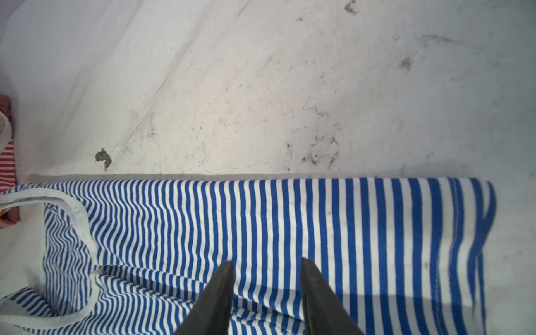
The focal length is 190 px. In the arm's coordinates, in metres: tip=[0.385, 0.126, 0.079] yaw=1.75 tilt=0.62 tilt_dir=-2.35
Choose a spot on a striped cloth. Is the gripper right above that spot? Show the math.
Striped cloth: at (391, 237)
Spot straight below the gripper: (291, 232)
Gap right in the picture: about 0.068 m
Gap up in the picture: about 0.005 m (measured in the arm's xy plane; from this camera angle, the point appears below the landing spot)
Picture right, in the arm's axes = (cos(yaw), sin(yaw)) = (cos(1.75), sin(1.75)) = (-0.178, 0.984)
Picture up, in the arm's axes = (-sin(yaw), cos(yaw)) = (-0.984, -0.178)
Move = gap right * picture right + gap up * picture up = 0.068 * (-0.178, 0.984) + 0.005 * (-0.984, -0.178) = (-0.017, 0.066) m
New position = tip + move = (0.385, 0.126) + (-0.017, 0.066) = (0.368, 0.192) m
Distance to move = sqrt((-0.017)^2 + 0.066^2) = 0.068 m
Lined up (within 0.02 m)? 0.068 >= 0.02, so no
